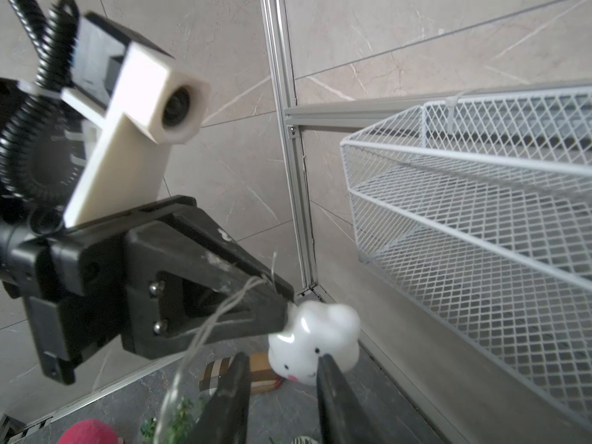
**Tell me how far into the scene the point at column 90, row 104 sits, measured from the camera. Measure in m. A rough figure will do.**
about 0.10 m

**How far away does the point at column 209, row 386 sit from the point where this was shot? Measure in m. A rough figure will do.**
about 0.44 m

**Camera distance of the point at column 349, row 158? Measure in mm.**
about 230 mm

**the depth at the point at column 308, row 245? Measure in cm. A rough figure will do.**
about 67 cm

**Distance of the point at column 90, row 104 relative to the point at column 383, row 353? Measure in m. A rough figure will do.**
about 0.55 m

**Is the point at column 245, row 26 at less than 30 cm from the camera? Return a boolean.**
false

